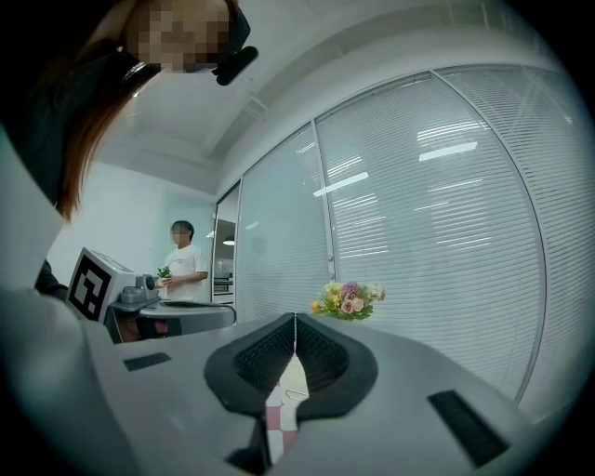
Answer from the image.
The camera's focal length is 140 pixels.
> How much distance lies between the spot at [321, 186] and the spot at [244, 252], point to point, in centimetres?
Close to 94 cm.
> i need the depth for the spot at [255, 293]
In centimetres, please.
Its depth is about 116 cm.
> Give me the range from the camera to the spot at [383, 127]. In centimetres, please.
61 cm from the camera.
> is the spot at [382, 192] more distant from the lens than the spot at [262, 225]
No
> Quick one: depth of the spot at [244, 252], in centimetres?
Its depth is about 134 cm.
